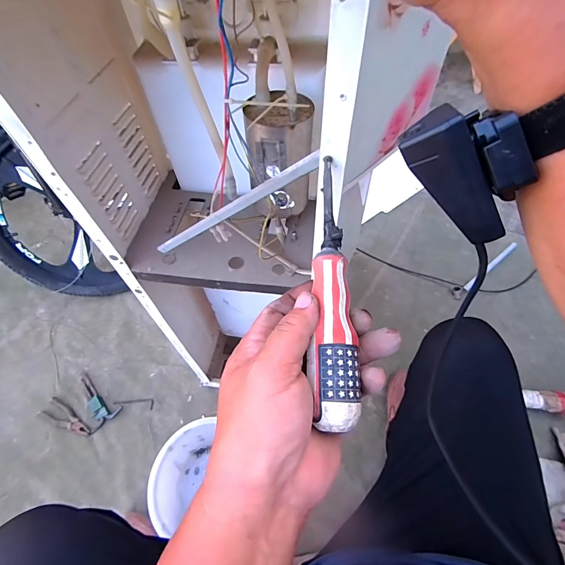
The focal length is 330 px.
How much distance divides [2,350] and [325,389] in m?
1.221

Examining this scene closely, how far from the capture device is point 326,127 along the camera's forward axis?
0.787 ft

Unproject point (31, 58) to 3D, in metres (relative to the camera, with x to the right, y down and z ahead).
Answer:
(-0.232, -0.207, 0.304)

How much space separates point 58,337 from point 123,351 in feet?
0.739

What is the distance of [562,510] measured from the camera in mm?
673

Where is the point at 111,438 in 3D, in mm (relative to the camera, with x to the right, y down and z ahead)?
(-450, 410, 861)

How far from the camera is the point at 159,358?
3.203 ft

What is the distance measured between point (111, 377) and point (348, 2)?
103.5 centimetres

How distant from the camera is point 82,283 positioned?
3.443 feet

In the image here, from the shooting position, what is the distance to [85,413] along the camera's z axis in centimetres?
89.6

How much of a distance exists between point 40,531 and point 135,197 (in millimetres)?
441

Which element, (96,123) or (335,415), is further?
(96,123)

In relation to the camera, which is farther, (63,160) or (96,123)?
(96,123)

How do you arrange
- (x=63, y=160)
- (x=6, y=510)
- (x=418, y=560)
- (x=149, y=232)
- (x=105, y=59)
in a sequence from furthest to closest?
(x=6, y=510) > (x=149, y=232) > (x=105, y=59) > (x=63, y=160) > (x=418, y=560)

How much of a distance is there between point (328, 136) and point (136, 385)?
91.4 centimetres

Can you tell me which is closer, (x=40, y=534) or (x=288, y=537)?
(x=288, y=537)

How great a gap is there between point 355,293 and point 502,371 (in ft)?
2.082

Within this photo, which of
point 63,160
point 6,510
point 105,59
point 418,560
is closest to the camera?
point 418,560

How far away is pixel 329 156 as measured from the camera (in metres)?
0.259

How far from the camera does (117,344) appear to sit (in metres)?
1.014

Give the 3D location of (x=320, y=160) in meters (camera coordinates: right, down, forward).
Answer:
(0.031, -0.098, 0.265)

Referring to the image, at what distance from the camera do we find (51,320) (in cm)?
106.2

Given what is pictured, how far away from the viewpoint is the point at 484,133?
147mm
